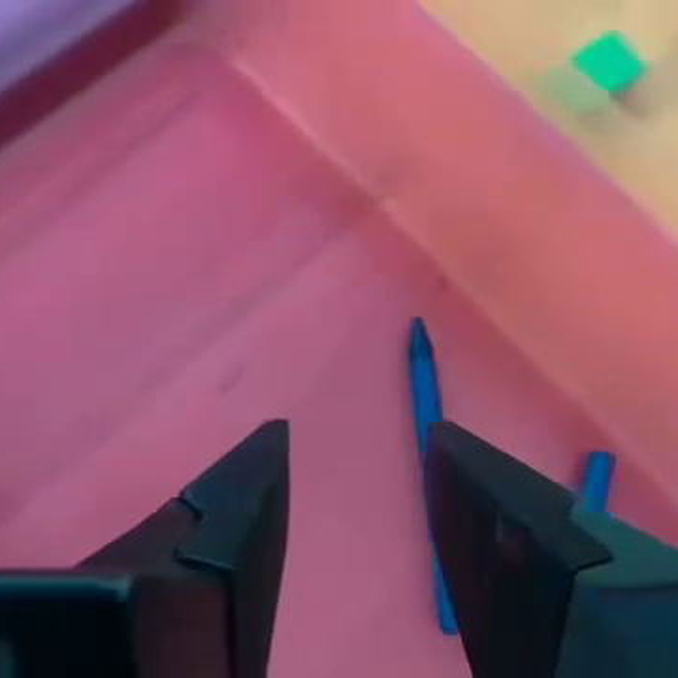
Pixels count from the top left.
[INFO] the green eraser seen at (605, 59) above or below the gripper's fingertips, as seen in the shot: above
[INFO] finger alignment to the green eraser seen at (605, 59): 3.6 inches right, then 3.0 inches up
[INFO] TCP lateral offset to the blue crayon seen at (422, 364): 0.9 inches right
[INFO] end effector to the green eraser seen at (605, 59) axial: 5.3 inches
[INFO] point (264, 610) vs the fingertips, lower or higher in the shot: lower
